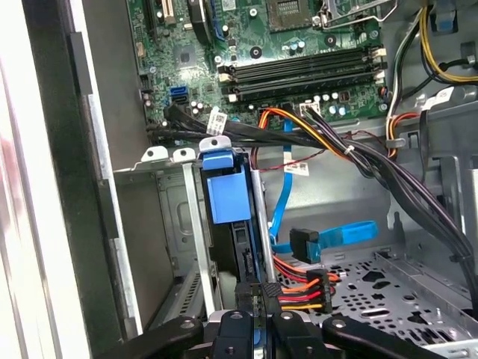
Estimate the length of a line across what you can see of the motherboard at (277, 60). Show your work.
True span ≈ 24.2 cm
Endpoints: (137, 62), (385, 60)
Span in the image = √((385 − 137)² + (62 − 60)²) = 248 px
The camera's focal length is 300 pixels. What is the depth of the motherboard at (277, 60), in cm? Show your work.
Depth = focal length × true span / span in the image = 300 × 24.2 / 248 = 29.3 cm
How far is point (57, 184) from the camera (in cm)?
15.0
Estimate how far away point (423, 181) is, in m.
0.232
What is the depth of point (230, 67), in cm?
29.1
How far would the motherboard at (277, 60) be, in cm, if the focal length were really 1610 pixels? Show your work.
Depth = focal length × true span / span in the image = 1610 × 24.2 / 248 = 157.1 cm
